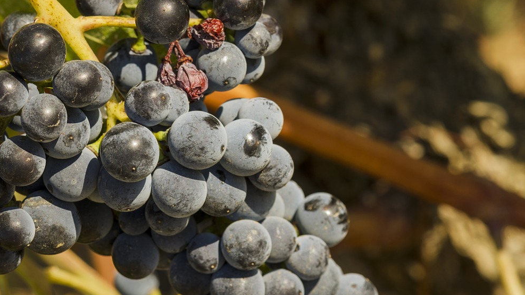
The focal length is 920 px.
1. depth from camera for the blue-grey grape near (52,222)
205 millimeters, roughly.
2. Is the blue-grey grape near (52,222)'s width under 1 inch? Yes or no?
Yes
